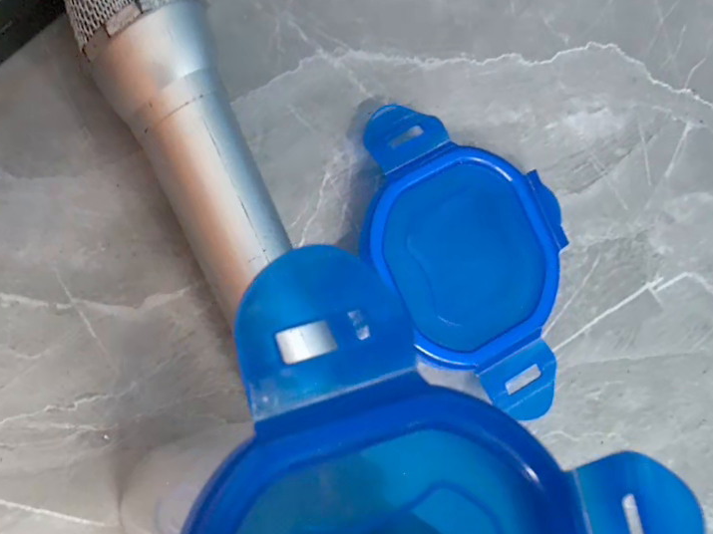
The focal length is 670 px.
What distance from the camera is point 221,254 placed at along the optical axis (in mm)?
240

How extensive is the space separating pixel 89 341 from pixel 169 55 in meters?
0.100

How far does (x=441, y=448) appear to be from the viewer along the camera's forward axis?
12.7cm

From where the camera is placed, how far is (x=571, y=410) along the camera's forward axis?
1.071ft

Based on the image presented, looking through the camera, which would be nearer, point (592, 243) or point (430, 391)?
point (430, 391)

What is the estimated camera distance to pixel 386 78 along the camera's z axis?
0.317 meters

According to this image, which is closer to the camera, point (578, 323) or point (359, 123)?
point (359, 123)

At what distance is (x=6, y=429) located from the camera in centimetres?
21.9

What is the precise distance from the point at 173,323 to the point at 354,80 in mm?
128

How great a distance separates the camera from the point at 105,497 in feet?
0.756

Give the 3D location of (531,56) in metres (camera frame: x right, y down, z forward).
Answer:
(0.072, -0.086, 0.352)

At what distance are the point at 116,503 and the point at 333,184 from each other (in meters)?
0.152

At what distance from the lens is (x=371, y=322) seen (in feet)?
0.416

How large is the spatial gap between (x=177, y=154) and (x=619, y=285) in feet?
0.705

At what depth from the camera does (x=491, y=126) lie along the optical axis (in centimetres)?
33.6

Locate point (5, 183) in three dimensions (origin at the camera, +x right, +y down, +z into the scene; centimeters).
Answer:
(-13.2, -3.1, 23.6)

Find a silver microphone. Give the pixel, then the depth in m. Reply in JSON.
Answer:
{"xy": [179, 96], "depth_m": 0.234}

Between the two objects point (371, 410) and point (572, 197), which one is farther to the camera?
point (572, 197)
